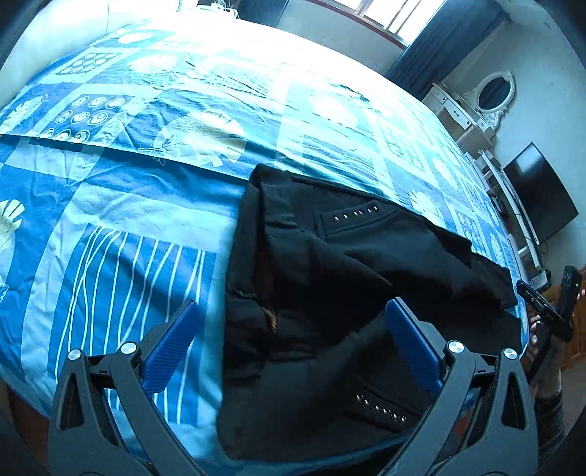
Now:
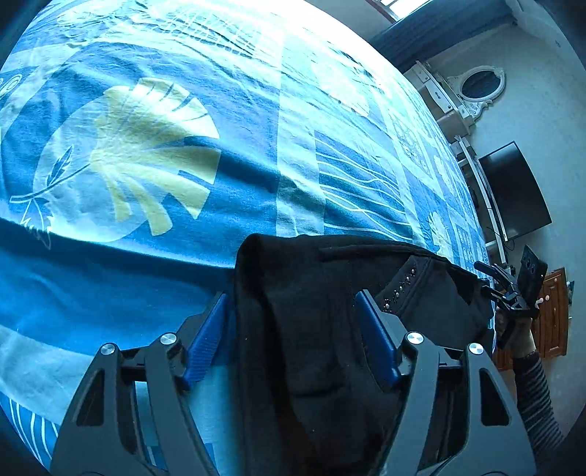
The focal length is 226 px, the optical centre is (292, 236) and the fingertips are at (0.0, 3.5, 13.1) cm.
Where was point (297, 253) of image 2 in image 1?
[278, 173]
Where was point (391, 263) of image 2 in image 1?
[354, 200]
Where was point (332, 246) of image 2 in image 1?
[301, 177]
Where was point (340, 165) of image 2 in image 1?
[320, 151]
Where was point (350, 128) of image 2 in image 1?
[333, 133]
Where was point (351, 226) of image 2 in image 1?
[320, 176]
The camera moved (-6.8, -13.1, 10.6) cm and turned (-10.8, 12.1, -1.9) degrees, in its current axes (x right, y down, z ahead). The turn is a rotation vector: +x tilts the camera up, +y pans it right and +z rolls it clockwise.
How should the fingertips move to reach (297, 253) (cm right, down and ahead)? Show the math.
Same point in image 1: (278, 173)
Lens distortion: small
With the camera's turn undone = (278, 173) rotated by (10.8, -12.1, 1.9) degrees = (229, 119)
Disparity in y = 119 - 253 = -134 px
Pixels from centre = 119 - 236 = -117 px
Depth = (focal length × move down - pixels from centre × move ahead) / disparity = (226 × (-13.1) - (-117) × 10.6) / (-134) = (-2960.6 - (-1240.2)) / (-134) = -1720.4 / (-134) = 12.8 cm
Right of the camera = (x - centre x) × depth / focal length = (297 - 292) × 12.8 / 226 = 0.3 cm
Down from the camera = (y - centre y) × depth / focal length = (253 - 236) × 12.8 / 226 = 1.0 cm
From the fingertips = (right, down, depth) - fingertips = (0.3, 1.0, 12.8) - (0.0, 3.5, 13.1) = (0.3, -2.5, -0.3) cm
Between the fingers? no
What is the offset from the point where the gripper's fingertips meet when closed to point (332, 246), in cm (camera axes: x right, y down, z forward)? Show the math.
Same point in image 1: (301, 177)
Lens distortion: small
With the camera's turn undone = (301, 177) rotated by (10.8, -12.1, 1.9) degrees = (255, 127)
Disparity in y = 127 - 246 = -119 px
Pixels from centre = 127 - 236 = -109 px
Depth = (focal length × move down - pixels from centre × move ahead) / disparity = (226 × (-13.1) - (-109) × 10.6) / (-119) = (-2960.6 - (-1155.4)) / (-119) = -1805.2 / (-119) = 15.2 cm
Right of the camera = (x - centre x) × depth / focal length = (332 - 292) × 15.2 / 226 = 2.7 cm
Down from the camera = (y - centre y) × depth / focal length = (246 - 236) × 15.2 / 226 = 0.7 cm
From the fingertips = (right, down, depth) - fingertips = (2.7, 0.7, 15.2) - (0.0, 3.5, 13.1) = (2.7, -2.8, 2.1) cm
Between the fingers? no
